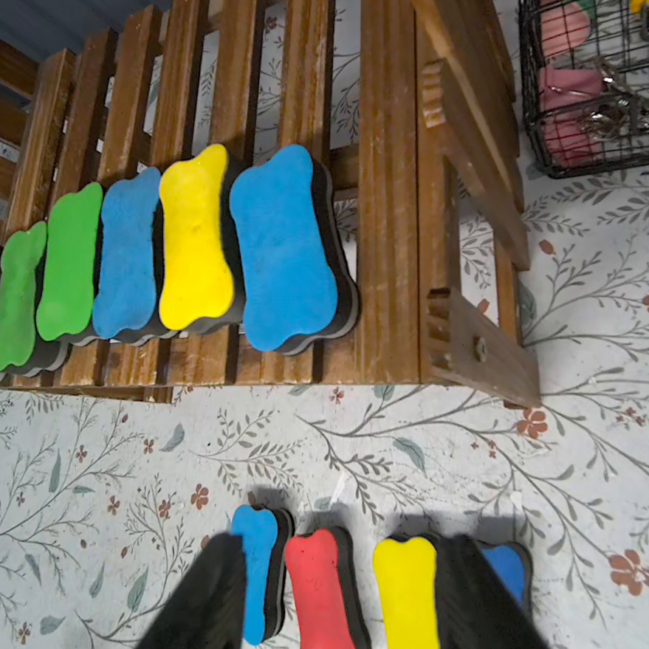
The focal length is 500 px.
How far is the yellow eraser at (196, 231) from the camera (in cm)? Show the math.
Actual size ≈ 6.8 cm
Edges: (192, 158), (201, 319)
Size in the image = √((201 - 192)² + (319 - 158)²) = 161 px
Distance from the camera = focal length · actual size / size in the image = 500 · 6.8 / 161 = 21.1 cm
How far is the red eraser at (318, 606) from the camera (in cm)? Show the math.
Actual size ≈ 3.8 cm
Edges: (296, 610), (358, 600)
Size in the image = √((358 - 296)² + (610 - 600)²) = 63 px
Distance from the camera = focal length · actual size / size in the image = 500 · 3.8 / 63 = 30.2 cm
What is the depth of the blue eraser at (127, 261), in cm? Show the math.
Actual size ≈ 7.3 cm
Edges: (127, 179), (127, 340)
Size in the image = 340 - 179 = 161 px
Distance from the camera = focal length · actual size / size in the image = 500 · 7.3 / 161 = 22.7 cm
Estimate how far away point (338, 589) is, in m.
0.289
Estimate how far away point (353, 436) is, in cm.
33.2
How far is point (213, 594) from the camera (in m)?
0.075
